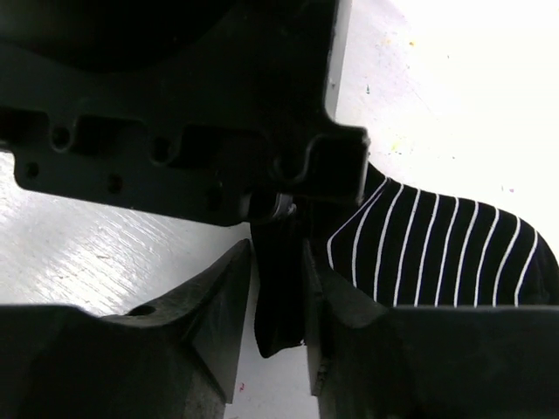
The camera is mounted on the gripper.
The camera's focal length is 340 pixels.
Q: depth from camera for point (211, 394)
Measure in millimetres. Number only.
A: 81
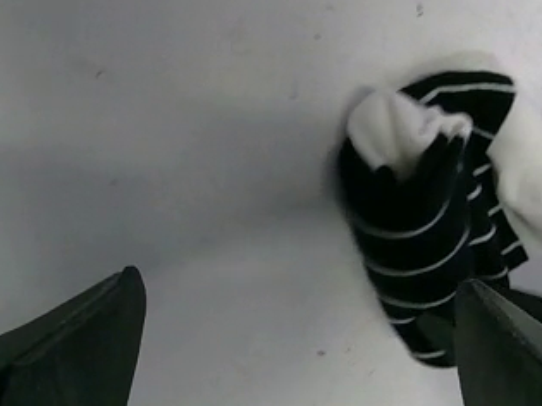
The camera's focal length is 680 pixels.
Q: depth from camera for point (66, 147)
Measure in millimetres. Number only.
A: 165
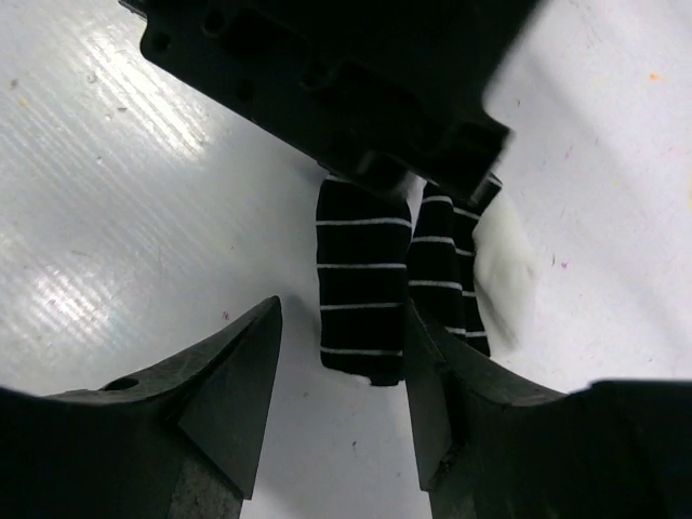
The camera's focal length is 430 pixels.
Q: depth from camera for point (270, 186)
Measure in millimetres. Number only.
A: 169
